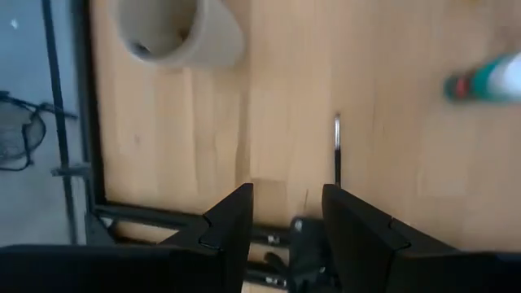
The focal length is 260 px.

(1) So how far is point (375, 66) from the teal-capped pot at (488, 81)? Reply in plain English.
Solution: They're about 0.108 metres apart.
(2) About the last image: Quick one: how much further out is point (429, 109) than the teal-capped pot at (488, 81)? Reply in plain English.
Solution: The gap is 0.083 metres.
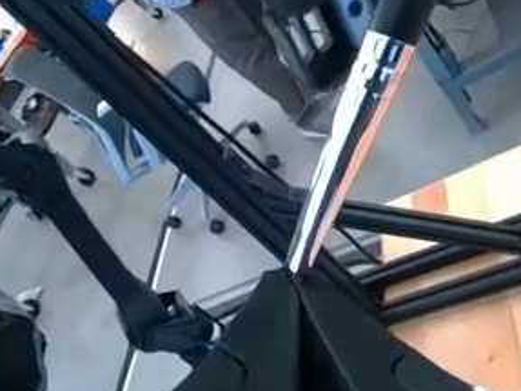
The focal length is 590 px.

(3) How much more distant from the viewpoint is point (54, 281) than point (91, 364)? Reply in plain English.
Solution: Point (54, 281) is 0.927 metres farther back.
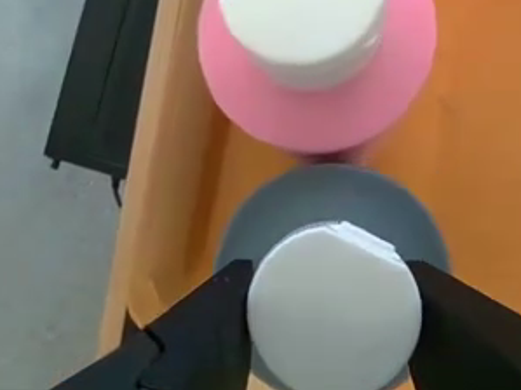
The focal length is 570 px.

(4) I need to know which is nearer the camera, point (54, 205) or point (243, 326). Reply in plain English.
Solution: Point (243, 326) is in front.
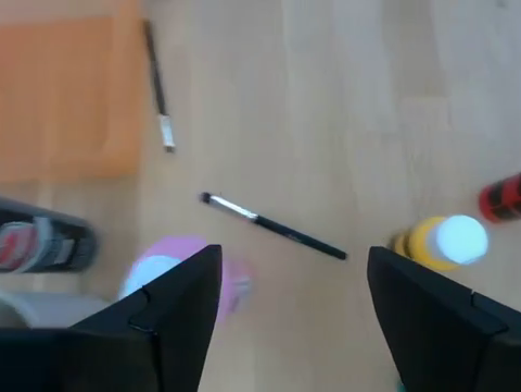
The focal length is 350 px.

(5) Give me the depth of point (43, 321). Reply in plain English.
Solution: Roughly 0.178 metres.
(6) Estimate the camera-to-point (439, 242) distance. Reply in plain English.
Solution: That's 0.194 metres.
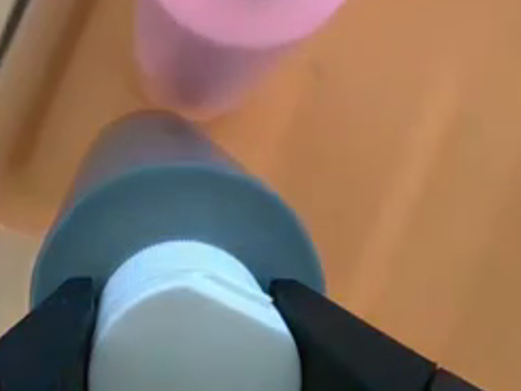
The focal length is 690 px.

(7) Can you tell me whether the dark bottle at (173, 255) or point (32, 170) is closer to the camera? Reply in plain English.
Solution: Should be the dark bottle at (173, 255).
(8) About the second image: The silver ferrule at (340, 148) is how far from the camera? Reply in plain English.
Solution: Estimated at 0.092 metres.
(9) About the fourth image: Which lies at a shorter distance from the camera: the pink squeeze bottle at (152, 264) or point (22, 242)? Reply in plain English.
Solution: The pink squeeze bottle at (152, 264) is the nearer one.
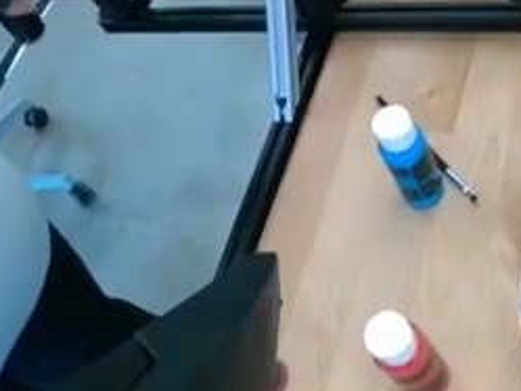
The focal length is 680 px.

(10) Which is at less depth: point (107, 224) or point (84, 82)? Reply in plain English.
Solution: point (107, 224)
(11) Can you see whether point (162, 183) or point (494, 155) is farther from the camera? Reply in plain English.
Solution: Point (162, 183), by depth.
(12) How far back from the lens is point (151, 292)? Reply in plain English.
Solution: Its depth is about 1.662 metres.
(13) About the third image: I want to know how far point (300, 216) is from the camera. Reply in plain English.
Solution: It's about 0.106 metres away.
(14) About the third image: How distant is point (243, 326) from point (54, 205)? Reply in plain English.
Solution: Straight line: 1.171 metres.
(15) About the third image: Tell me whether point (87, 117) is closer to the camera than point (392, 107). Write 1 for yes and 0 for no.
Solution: 0
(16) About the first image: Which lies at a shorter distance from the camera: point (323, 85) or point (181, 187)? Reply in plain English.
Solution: It's point (323, 85).
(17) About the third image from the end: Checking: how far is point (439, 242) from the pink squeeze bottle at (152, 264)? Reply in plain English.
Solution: About 0.153 metres.
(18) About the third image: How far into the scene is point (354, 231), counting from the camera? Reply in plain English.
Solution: Looks like 0.090 metres.
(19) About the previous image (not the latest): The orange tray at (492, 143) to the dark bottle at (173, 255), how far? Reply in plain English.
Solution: Somewhere around 0.234 metres.
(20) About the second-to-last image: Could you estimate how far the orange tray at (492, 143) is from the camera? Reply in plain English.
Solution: I'd say 0.304 metres.
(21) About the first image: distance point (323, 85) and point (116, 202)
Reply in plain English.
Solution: Around 0.347 metres, point to point.
